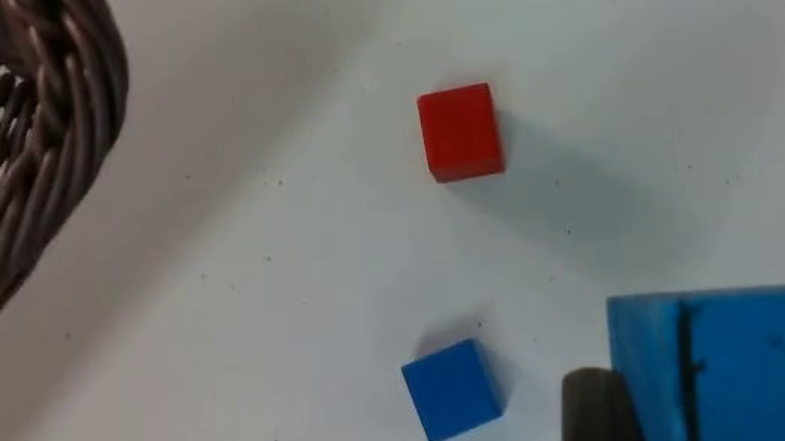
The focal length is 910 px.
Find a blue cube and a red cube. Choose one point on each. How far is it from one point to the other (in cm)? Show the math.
Blue cube: pixel (451, 389), depth ≈ 32.8 cm
Red cube: pixel (458, 128), depth ≈ 34.8 cm
Difference in the image plane ≈ 9.6 cm
Depth difference = 34.8 - 32.8 = 2.0 cm
Total distance = √(difference in the image plane² + depth difference²) = √(9.6² + 2.0²) = 9.8 cm
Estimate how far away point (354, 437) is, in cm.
35.3
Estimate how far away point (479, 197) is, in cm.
37.1
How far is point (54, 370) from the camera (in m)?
0.364
